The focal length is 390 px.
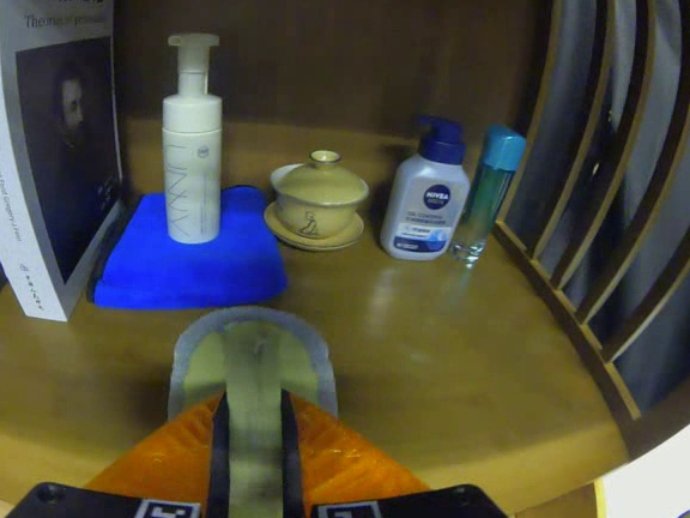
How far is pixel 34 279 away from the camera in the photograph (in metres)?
0.181

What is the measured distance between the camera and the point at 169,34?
256mm

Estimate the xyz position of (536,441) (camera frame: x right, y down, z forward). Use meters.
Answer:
(0.128, 0.130, 0.202)

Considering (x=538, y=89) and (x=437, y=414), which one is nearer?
(x=437, y=414)

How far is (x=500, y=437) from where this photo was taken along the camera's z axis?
204 mm

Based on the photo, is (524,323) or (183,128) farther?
(524,323)

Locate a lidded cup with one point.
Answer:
[318, 199]

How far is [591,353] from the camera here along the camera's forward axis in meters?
0.259

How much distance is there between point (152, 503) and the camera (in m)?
0.062

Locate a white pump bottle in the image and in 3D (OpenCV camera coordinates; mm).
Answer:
(191, 145), at (-100, -87, 235)

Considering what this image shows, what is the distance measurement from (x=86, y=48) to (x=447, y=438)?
1.192 feet

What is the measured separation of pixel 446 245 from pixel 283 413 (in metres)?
0.249

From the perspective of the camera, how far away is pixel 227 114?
0.319 meters

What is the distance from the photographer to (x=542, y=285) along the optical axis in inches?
13.04

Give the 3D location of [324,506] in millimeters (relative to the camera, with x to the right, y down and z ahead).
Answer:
(-1, 62, 70)

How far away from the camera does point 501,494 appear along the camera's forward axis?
0.552 feet

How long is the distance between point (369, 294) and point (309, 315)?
5.5 cm

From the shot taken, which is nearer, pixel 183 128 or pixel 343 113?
pixel 183 128

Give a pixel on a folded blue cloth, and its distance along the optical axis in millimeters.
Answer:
(191, 272), 247 millimeters

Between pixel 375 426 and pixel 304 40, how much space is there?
0.333m

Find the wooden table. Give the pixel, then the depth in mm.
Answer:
[448, 373], 244 mm
